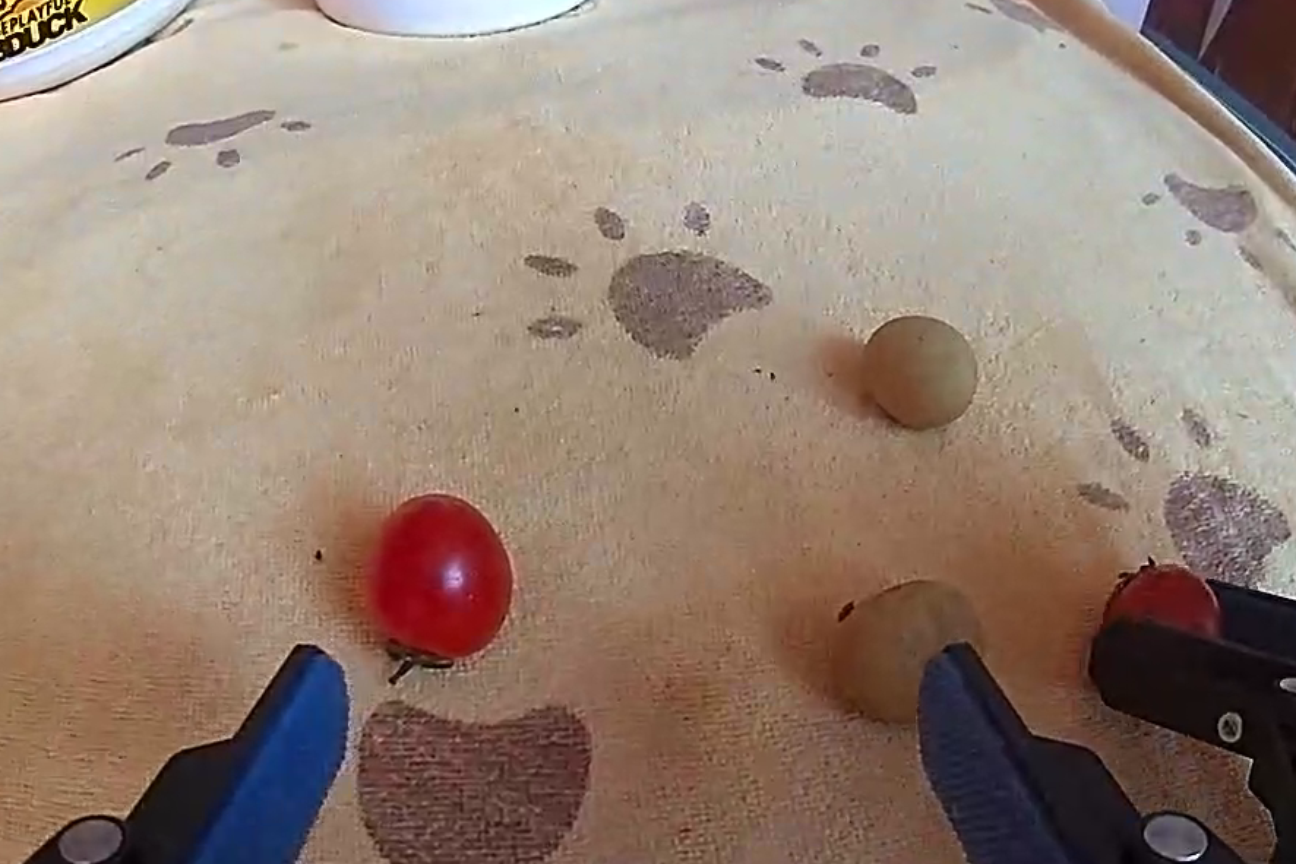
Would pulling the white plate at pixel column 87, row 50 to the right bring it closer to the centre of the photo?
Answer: Yes
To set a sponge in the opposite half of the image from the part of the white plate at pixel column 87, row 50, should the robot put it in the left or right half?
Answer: Right
